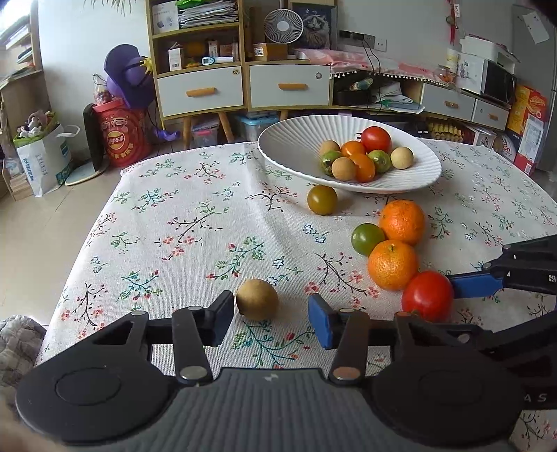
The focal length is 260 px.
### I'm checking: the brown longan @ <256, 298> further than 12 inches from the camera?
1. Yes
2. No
2. No

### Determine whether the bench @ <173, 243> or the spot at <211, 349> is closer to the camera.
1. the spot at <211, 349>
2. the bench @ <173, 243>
1. the spot at <211, 349>

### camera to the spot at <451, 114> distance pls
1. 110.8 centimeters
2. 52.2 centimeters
1. 110.8 centimeters

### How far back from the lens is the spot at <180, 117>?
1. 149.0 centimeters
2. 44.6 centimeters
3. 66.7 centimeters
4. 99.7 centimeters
4. 99.7 centimeters

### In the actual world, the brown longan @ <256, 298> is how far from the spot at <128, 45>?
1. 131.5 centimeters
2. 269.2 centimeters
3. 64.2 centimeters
1. 131.5 centimeters

